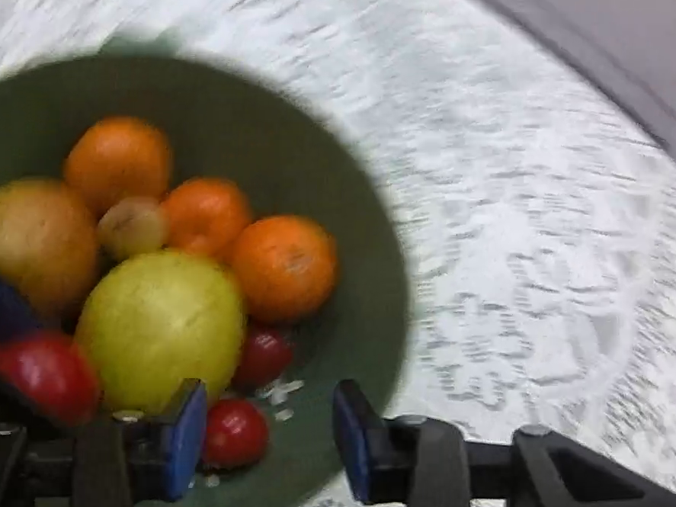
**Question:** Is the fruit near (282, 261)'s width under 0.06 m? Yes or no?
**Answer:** yes

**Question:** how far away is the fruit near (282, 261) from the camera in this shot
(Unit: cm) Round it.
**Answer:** 22

